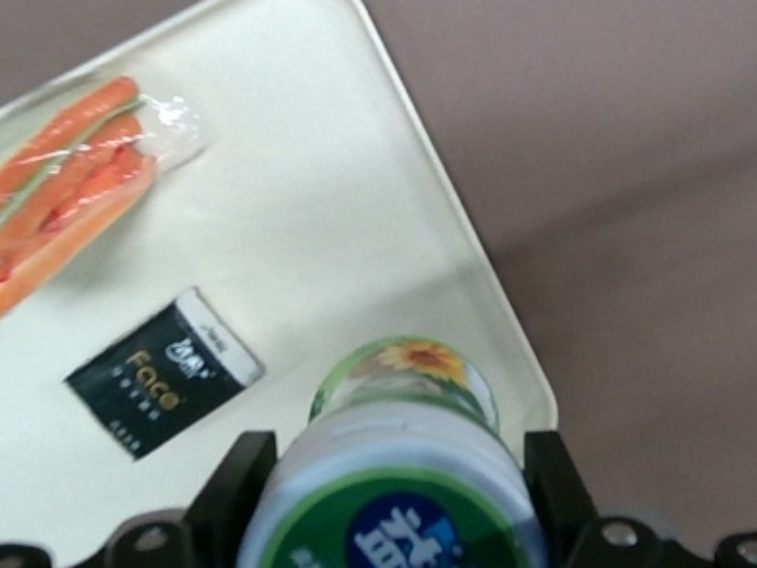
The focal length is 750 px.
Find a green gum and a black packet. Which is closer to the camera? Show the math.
Green gum: at (390, 518), depth ≈ 12.2 cm
Black packet: at (162, 372), depth ≈ 34.4 cm
Comparison: 12.2 < 34.4
Closer to the camera: green gum
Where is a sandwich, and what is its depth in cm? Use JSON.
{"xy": [31, 197], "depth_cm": 28.3}
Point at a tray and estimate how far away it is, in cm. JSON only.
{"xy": [289, 162], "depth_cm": 34.7}
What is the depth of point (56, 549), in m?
0.405
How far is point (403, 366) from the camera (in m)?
0.176
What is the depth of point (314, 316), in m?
0.366
